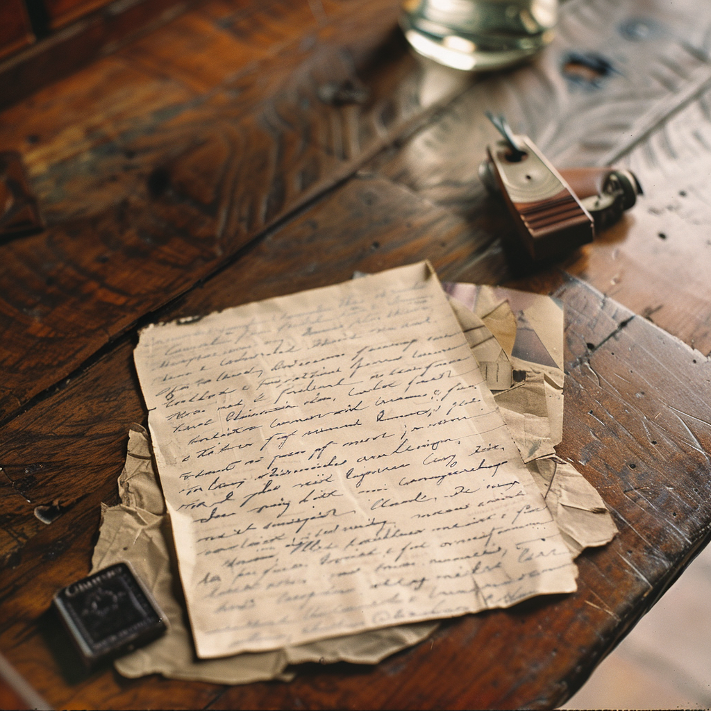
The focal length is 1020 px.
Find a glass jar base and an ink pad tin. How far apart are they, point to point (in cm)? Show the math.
Glass jar base: at (469, 51), depth ≈ 66.0 cm
Ink pad tin: at (109, 614), depth ≈ 40.7 cm
Gap across the image ≈ 34.7 cm
Depth gap = 66.0 - 40.7 = 25.3 cm
Distance = sqrt(gap across the image^2 + depth gap^2) = sqrt(34.7^2 + 25.3^2) = 42.9 cm
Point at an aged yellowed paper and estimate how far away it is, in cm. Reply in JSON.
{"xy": [337, 467], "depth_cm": 45.2}
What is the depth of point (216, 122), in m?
0.630
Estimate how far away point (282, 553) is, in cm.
42.8
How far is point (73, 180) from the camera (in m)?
0.595
